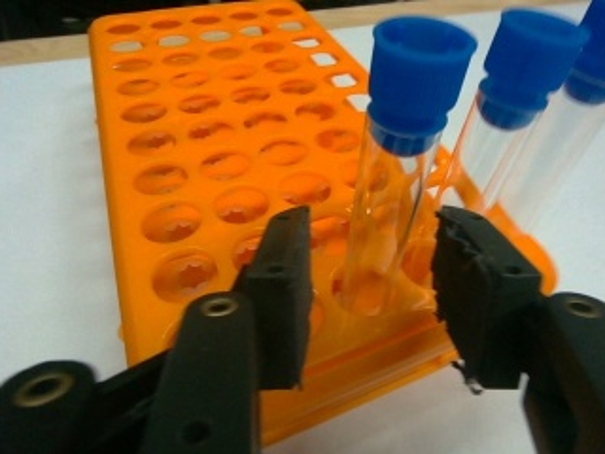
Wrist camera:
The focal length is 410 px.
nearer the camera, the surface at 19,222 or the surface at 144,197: The surface at 144,197.
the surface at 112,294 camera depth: 175 millimeters.
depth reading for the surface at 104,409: 65 millimeters.
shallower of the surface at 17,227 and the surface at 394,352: The surface at 394,352.
